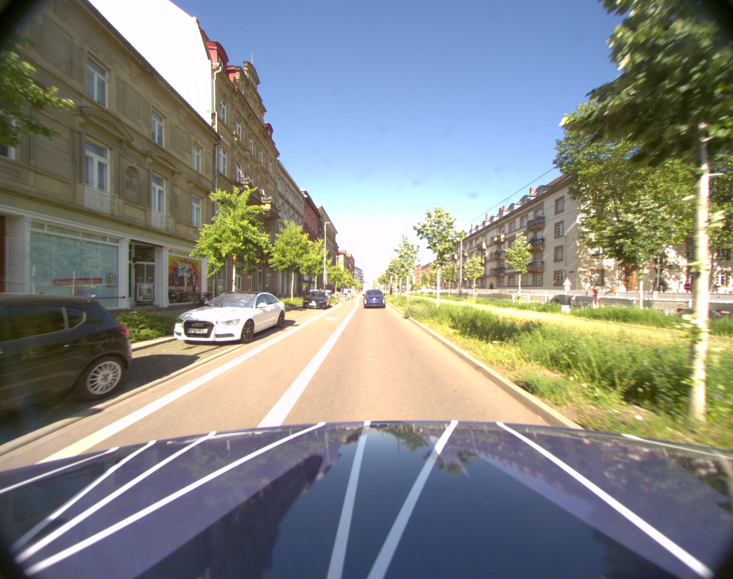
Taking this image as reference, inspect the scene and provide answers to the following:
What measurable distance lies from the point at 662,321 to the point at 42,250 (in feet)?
77.9

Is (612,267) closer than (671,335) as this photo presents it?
No

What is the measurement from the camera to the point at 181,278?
15761 millimetres

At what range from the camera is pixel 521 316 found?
14801mm

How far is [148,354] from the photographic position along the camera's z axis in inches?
253

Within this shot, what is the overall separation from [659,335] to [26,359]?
15.7m

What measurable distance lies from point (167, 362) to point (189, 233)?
515 inches

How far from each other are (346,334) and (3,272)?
1142 centimetres

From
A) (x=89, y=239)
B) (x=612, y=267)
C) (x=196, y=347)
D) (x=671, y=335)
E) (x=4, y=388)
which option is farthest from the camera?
(x=612, y=267)

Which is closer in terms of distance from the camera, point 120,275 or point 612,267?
point 120,275

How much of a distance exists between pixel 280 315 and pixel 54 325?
6937 mm

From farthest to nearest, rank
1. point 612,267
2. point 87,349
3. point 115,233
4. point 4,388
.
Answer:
1. point 612,267
2. point 115,233
3. point 87,349
4. point 4,388

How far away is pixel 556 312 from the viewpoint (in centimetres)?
1578

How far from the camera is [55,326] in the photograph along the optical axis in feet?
10.6

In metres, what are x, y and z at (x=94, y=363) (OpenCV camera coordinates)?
(-3.71, 0.97, 3.49)

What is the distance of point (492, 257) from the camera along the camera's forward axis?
52.8 meters

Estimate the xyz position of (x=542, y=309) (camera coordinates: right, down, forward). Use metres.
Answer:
(11.50, 1.14, 16.97)

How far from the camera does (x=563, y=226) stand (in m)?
33.2

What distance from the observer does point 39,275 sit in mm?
9114

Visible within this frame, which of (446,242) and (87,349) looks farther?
(446,242)

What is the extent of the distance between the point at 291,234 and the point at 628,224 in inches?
848

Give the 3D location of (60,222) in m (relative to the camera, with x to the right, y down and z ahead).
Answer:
(-11.15, -2.51, 9.35)

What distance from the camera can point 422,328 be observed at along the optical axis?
9.96 m
